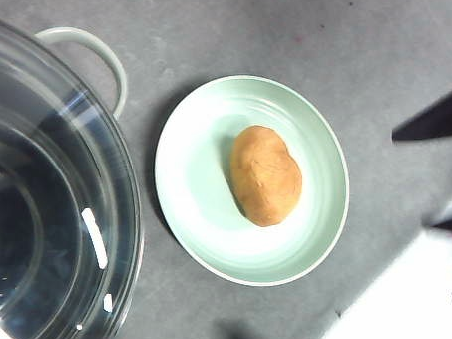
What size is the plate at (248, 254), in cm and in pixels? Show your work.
Real size: about 20.3 cm
Opposite edges: (251, 76), (251, 284)
Size in the image = 284 - 76 = 208 px
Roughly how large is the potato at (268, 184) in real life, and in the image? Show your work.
Real size: about 9.0 cm
Opposite edges: (240, 134), (286, 216)
Size in the image = sqrt((286 - 240)^2 + (216 - 134)^2) = 94 px
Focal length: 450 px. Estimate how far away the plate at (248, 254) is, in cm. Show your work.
Depth = focal length * real size / size in the image = 450 * 20.3 / 208 = 43.9 cm
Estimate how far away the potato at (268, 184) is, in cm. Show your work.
Depth = focal length * real size / size in the image = 450 * 9.0 / 94 = 43.1 cm
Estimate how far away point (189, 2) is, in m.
0.463
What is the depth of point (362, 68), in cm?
51.8
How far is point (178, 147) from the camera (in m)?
0.435
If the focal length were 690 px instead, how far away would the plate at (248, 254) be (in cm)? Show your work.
Depth = focal length * real size / size in the image = 690 * 20.3 / 208 = 67.3 cm
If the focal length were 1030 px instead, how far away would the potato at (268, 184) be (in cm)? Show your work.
Depth = focal length * real size / size in the image = 1030 * 9.0 / 94 = 98.6 cm
